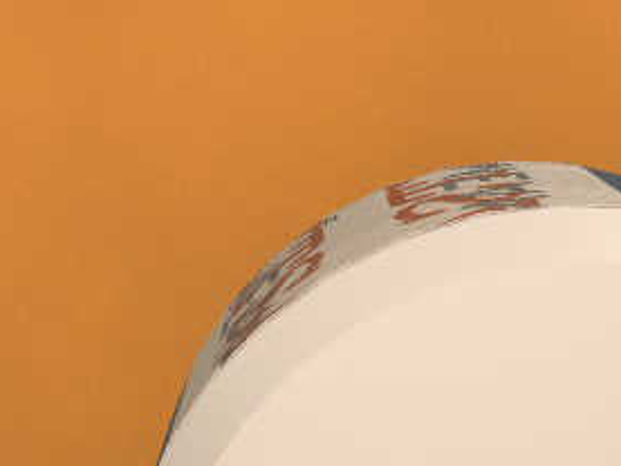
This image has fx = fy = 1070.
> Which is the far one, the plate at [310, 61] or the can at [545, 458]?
The plate is deeper.
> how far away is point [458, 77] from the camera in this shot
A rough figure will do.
Close to 12cm.
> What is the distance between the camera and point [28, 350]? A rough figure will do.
Around 13cm.
